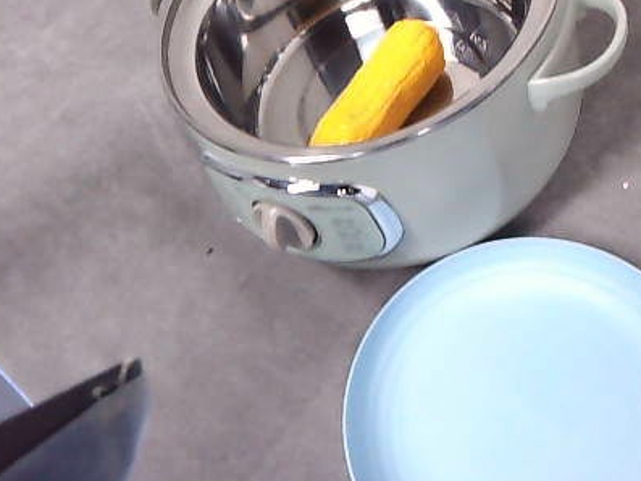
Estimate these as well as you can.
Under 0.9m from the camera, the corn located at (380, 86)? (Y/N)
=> Y
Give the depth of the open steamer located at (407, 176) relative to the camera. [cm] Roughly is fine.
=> The open steamer located at (407, 176) sits about 37cm away.
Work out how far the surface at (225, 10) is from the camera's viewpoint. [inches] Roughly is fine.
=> That's 19in.
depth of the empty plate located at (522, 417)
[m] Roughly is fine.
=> About 0.39m.
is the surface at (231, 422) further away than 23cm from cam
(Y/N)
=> Y
